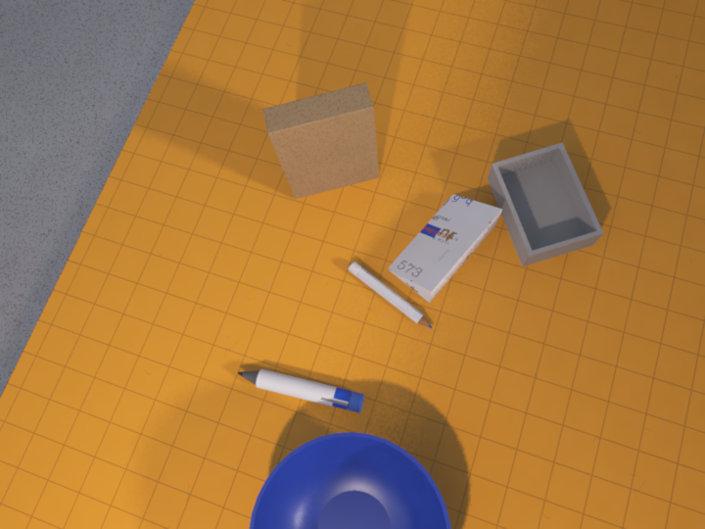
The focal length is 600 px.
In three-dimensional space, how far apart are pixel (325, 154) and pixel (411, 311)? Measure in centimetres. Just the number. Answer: 15.8
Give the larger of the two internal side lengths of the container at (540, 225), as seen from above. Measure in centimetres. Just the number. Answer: 8.6
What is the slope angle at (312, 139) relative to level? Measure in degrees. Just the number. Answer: 90
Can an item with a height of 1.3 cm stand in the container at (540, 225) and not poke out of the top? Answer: yes
